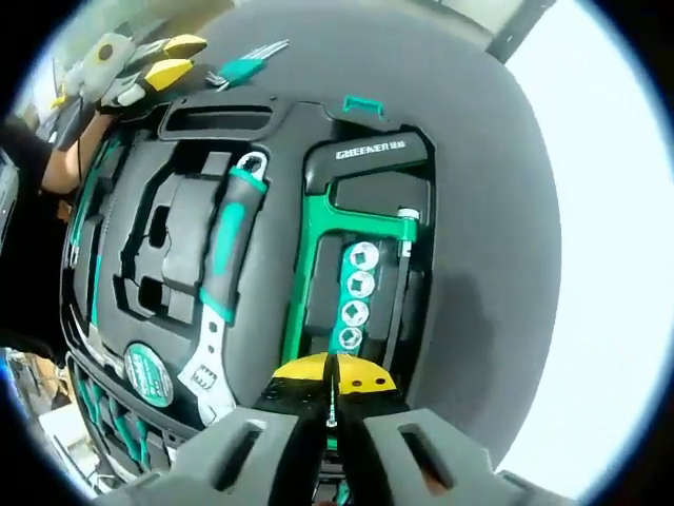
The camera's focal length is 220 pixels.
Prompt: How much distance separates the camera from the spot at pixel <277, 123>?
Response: 14.0 centimeters

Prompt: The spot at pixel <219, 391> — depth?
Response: 11.1 centimeters

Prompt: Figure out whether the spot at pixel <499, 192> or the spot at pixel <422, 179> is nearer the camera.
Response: the spot at pixel <422, 179>

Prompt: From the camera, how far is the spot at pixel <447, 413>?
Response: 14.8 centimeters

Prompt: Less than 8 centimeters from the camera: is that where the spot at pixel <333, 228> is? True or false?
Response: false

